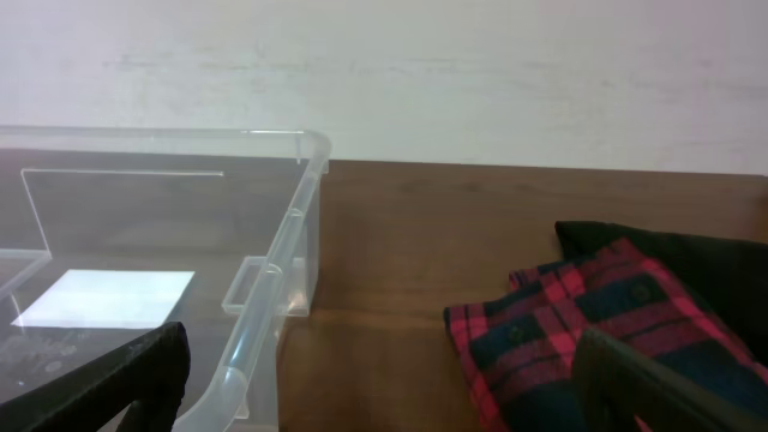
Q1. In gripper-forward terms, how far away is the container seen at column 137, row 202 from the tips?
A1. ~273 mm

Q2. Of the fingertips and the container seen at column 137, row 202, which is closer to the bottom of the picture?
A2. the fingertips

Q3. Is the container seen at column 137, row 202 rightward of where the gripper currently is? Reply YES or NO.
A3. NO

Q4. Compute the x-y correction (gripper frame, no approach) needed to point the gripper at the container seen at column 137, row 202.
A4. left 238 mm; down 74 mm

